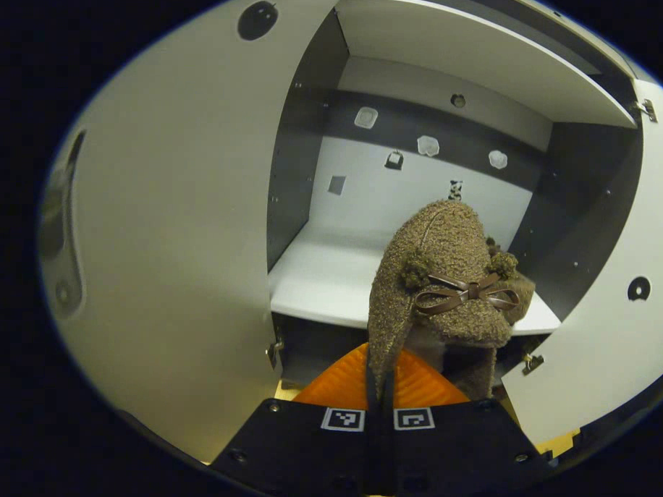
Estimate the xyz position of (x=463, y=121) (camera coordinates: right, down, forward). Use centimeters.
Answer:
(23.8, -28.1, 33.0)

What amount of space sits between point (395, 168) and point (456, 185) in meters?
0.13

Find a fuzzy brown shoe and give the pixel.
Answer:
(442, 273)

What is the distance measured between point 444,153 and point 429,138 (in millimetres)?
46

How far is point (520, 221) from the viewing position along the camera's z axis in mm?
406

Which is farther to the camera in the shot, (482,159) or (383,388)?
(482,159)

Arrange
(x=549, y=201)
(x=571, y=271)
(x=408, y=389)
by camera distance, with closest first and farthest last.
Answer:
1. (x=408, y=389)
2. (x=571, y=271)
3. (x=549, y=201)

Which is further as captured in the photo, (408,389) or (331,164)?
(331,164)

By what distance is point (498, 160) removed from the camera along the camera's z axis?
1.155ft

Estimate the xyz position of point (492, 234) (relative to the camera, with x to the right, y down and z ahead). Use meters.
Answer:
(0.363, -0.037, 0.435)

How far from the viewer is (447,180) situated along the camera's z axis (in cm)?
39.9

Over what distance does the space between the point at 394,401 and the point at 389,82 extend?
49.5 cm

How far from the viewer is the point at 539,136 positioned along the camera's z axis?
292 mm

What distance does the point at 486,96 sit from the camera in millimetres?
284

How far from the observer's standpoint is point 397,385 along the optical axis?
0.09 m

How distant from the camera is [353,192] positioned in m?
0.44

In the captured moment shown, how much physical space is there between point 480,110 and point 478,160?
0.13m

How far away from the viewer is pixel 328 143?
401 mm
